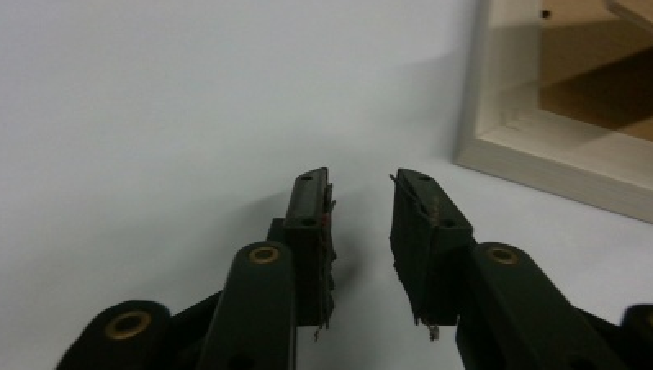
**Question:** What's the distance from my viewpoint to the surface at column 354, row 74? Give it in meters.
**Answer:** 0.160m

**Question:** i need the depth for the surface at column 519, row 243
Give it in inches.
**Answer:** 5.1in

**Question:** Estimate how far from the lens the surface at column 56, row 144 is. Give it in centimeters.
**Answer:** 13.3cm

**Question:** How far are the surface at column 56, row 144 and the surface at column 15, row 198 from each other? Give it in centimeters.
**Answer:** 2.3cm

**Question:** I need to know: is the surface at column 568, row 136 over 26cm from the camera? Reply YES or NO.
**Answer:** NO

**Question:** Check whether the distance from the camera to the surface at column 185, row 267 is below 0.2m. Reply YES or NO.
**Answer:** YES

